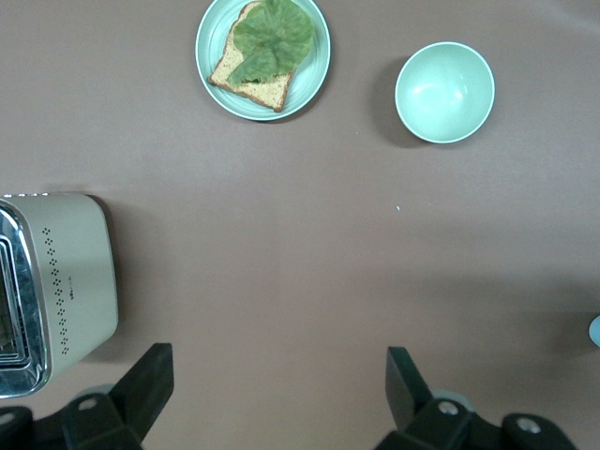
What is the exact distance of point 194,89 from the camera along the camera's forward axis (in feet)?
1.85

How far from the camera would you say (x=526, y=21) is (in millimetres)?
528

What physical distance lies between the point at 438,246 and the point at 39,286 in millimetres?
554

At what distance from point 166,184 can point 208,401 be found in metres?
0.38

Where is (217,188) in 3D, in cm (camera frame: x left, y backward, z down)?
(13.6, -58.2, -6.4)

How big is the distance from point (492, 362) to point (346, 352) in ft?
0.79

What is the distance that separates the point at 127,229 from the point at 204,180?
0.16 m

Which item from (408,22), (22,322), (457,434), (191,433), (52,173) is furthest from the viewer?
(191,433)

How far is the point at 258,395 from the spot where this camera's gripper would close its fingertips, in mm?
517

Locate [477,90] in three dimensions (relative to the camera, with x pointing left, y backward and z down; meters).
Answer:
(-0.247, -0.511, -0.196)

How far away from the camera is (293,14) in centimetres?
51.8

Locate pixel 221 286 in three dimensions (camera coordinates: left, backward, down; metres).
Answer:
(0.135, -0.603, 0.095)

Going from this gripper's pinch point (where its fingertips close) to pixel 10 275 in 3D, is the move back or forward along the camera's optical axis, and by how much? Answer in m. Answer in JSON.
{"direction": "forward", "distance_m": 0.264}

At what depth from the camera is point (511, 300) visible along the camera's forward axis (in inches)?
22.91

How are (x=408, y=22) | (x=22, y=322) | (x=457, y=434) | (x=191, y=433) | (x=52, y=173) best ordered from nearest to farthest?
(x=457, y=434)
(x=22, y=322)
(x=408, y=22)
(x=52, y=173)
(x=191, y=433)

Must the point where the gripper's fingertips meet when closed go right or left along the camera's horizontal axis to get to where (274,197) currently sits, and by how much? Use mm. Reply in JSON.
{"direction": "left", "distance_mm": 35}

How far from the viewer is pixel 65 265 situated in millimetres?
478

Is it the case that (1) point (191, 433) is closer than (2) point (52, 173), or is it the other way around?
(2) point (52, 173)

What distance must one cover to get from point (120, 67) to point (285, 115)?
27.5 cm

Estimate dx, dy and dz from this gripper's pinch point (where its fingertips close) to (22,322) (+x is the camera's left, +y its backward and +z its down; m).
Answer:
(0.331, -0.273, 0.052)

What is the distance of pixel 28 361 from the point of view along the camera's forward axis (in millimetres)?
447

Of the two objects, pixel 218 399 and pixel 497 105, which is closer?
pixel 497 105

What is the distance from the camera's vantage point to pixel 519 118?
54.5 centimetres

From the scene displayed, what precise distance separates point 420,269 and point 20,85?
0.70 metres

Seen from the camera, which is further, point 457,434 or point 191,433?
point 191,433

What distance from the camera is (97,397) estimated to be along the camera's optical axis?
0.11 meters

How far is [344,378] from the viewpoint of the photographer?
0.61 metres
